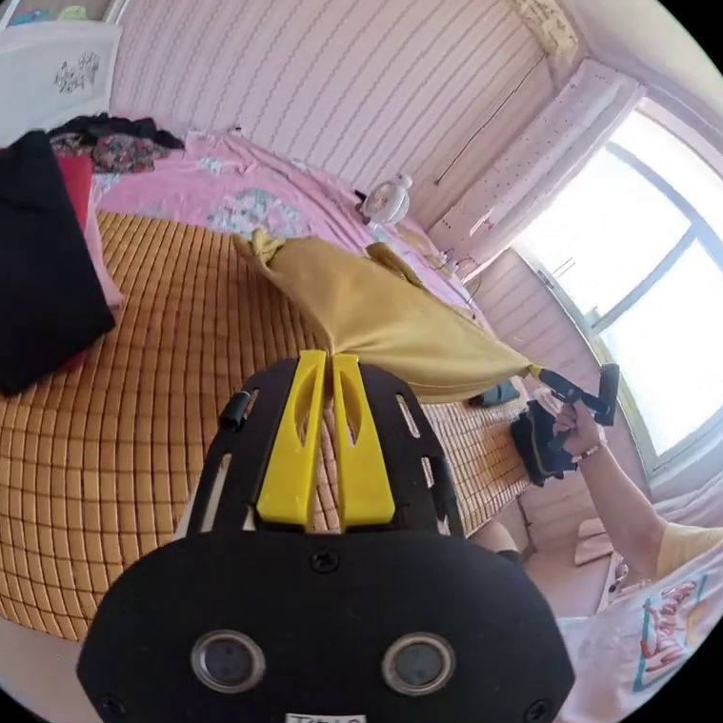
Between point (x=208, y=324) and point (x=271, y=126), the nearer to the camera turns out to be point (x=208, y=324).
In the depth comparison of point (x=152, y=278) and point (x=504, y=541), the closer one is point (x=152, y=278).
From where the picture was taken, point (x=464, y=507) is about 56 cm away.
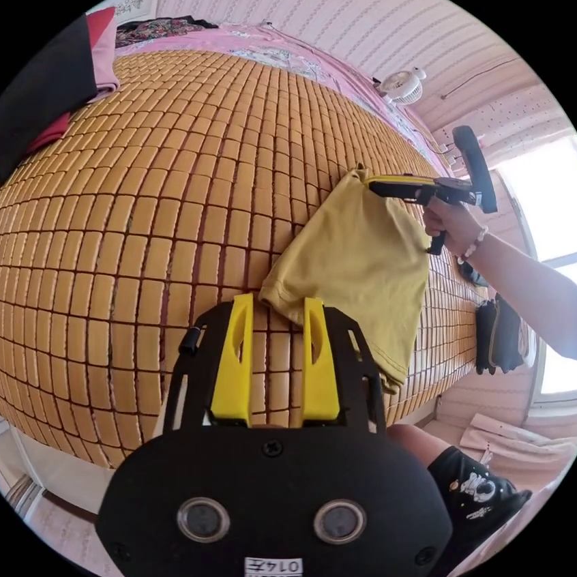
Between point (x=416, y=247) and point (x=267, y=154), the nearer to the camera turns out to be point (x=267, y=154).
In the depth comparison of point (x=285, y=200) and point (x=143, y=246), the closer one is point (x=143, y=246).
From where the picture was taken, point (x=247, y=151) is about 21 cm away.
